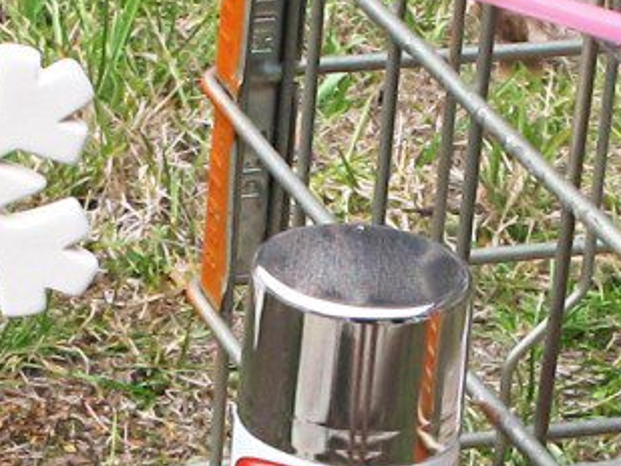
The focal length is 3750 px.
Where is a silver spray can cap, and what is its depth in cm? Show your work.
Pixel: (354, 346)
Opposite edges: (346, 464), (362, 225)
Size in pixels = sqrt((362 - 346)^2 + (464 - 225)^2) = 240 px
Physical size ≈ 5.7 cm
Depth = focal length * physical size / size in pixels = 3750 * 5.7 / 240 = 89.1 cm
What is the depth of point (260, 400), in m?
0.899
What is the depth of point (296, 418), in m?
0.893
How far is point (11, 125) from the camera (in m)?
0.946
